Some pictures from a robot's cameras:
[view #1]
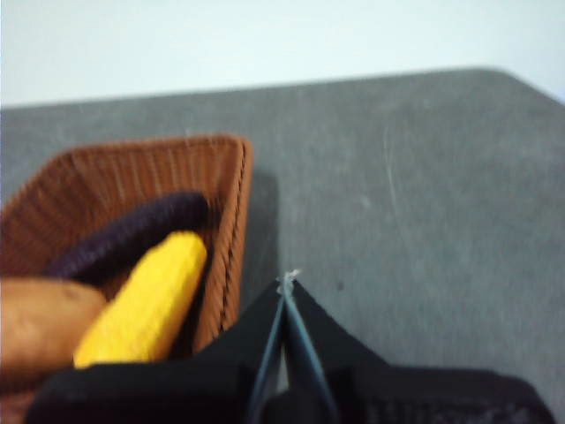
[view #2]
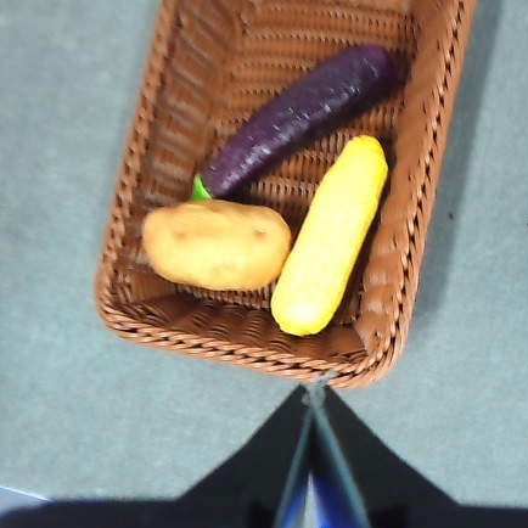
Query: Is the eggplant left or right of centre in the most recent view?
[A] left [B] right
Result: B
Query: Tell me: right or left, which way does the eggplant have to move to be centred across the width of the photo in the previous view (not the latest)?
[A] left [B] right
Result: B
